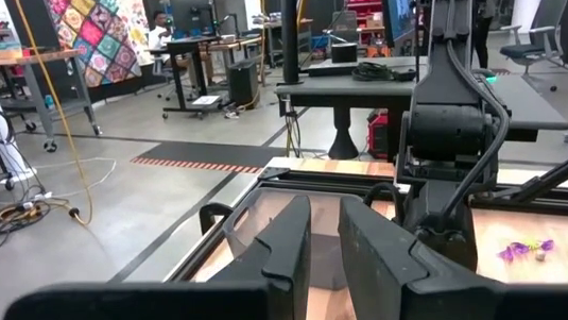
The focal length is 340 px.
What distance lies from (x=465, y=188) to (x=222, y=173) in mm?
2665

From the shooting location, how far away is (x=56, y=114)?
13.791 ft

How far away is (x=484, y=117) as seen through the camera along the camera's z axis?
29.3 centimetres

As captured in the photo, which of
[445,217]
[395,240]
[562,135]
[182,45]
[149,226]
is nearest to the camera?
[395,240]

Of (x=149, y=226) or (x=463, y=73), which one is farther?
(x=149, y=226)

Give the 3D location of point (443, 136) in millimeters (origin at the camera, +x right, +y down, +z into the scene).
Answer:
(141, -21, 299)

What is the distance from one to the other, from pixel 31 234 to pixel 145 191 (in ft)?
2.46

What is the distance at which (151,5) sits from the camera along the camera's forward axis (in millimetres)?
5473

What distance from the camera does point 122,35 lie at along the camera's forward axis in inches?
220.76

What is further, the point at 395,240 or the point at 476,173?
the point at 476,173

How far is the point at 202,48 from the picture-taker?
4.47 metres

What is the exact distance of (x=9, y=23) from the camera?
3.92m

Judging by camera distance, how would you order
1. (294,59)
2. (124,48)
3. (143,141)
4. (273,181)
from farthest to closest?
(124,48) > (143,141) > (294,59) > (273,181)

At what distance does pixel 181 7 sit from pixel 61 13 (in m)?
2.25

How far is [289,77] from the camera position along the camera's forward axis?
43.18 inches

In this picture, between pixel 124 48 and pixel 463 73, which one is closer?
pixel 463 73

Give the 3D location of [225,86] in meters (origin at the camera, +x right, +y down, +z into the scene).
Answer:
(-0.852, -1.076, 5.042)

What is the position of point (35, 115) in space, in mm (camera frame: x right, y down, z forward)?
(-3213, -579, 4489)

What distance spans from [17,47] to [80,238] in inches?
106.29

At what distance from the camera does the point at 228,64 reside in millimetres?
4894

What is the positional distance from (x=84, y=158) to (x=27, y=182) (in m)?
0.55

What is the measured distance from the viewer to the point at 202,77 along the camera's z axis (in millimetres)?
4679

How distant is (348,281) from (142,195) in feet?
9.17
